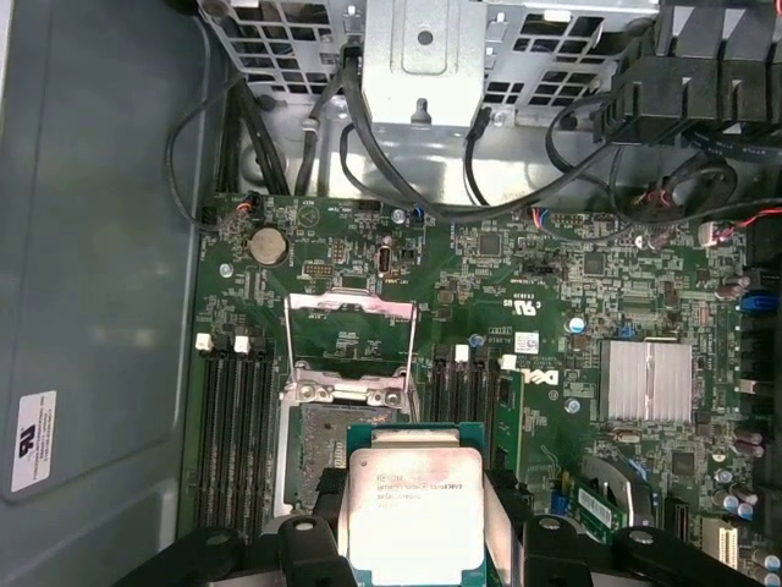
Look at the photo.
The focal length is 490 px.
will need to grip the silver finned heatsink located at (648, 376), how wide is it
about 4.7 centimeters
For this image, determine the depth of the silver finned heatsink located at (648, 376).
about 25.4 centimeters
